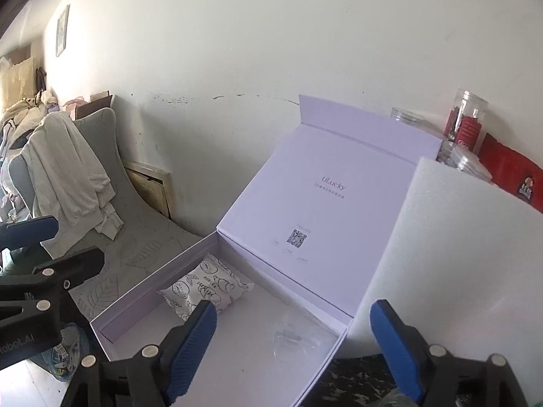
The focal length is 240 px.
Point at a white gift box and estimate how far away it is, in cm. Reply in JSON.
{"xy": [233, 387], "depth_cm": 22.3}
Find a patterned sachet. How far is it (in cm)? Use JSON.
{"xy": [206, 291], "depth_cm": 26.3}
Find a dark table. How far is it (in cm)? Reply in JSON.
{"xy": [357, 379], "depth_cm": 24.6}
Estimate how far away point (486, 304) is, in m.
0.173
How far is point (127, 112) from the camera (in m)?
0.652
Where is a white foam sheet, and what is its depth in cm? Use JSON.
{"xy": [469, 271], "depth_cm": 16.1}
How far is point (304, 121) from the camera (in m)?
0.363
